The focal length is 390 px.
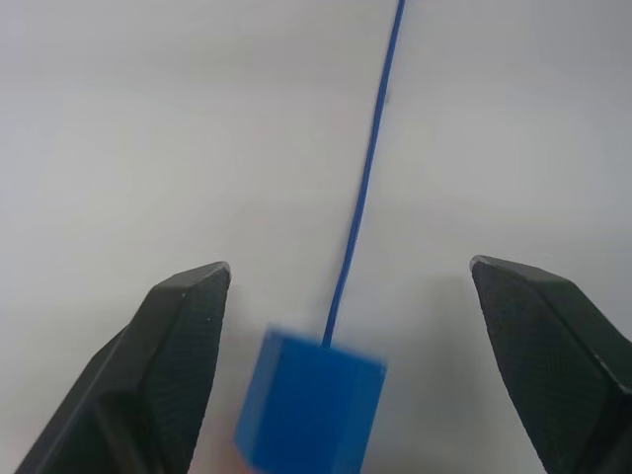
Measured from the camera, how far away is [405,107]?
0.133 meters

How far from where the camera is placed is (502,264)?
0.090 m

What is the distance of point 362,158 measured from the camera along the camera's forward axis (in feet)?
0.422

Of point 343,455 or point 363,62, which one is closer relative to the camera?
point 343,455

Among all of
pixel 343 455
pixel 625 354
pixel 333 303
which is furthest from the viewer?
pixel 333 303

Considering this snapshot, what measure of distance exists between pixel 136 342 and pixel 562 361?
71 mm

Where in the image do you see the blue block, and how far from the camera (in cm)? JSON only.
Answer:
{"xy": [307, 414], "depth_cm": 8.0}

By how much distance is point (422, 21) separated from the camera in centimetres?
14.4

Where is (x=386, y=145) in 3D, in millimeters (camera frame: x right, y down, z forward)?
(24, -30, 129)

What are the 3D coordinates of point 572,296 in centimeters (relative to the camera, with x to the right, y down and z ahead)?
(4.7, 1.1, 7.0)

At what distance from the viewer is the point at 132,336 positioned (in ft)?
0.208

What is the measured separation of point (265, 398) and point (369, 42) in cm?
12.6

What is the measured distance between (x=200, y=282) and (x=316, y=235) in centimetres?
4.8

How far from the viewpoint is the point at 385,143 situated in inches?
5.09

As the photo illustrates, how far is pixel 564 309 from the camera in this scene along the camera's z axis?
68mm

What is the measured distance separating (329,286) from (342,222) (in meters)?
0.020

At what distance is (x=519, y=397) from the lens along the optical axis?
7.8 cm

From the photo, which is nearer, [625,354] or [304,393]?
[625,354]
